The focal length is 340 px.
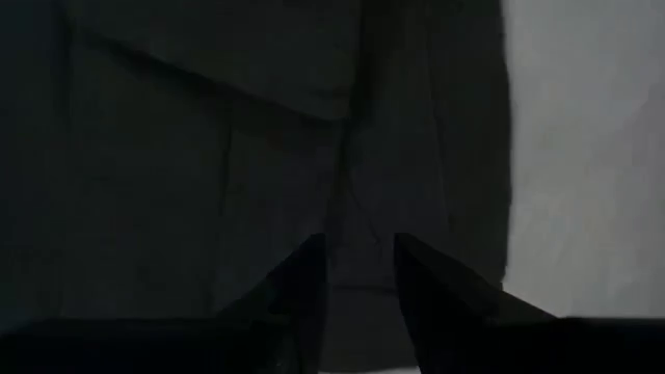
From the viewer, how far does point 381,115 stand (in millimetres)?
150

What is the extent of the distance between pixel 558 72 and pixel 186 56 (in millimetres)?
176

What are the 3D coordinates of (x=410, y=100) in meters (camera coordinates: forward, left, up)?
(0.153, -0.034, 0.041)

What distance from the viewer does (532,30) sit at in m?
0.163

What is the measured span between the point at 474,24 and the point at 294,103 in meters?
0.094

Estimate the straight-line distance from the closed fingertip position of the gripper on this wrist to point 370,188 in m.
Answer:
0.049

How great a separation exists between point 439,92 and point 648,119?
12.8cm

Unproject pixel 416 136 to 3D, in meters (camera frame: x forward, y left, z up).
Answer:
(0.156, -0.037, 0.025)

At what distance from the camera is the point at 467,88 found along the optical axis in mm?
161

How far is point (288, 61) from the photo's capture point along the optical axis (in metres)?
0.137

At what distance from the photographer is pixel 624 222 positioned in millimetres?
196

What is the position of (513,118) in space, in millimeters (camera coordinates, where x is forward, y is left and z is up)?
(170, -91, 36)

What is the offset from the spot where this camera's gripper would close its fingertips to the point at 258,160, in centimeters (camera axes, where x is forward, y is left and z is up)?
(3.2, 4.3, 3.1)

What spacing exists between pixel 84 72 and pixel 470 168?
17.2cm

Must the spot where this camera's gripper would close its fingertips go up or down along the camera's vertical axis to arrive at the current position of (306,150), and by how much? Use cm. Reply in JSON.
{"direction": "up", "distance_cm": 3.6}

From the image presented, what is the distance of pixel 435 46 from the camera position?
0.503ft

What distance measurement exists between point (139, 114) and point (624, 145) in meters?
0.244

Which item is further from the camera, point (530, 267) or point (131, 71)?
point (530, 267)

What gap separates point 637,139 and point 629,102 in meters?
0.022

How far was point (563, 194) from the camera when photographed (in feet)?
0.607

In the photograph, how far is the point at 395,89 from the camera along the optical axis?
0.150 metres

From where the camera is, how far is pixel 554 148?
0.178 metres

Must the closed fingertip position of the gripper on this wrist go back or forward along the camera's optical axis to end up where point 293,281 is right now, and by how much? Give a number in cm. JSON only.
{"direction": "back", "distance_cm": 3.9}

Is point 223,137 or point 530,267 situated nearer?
point 223,137
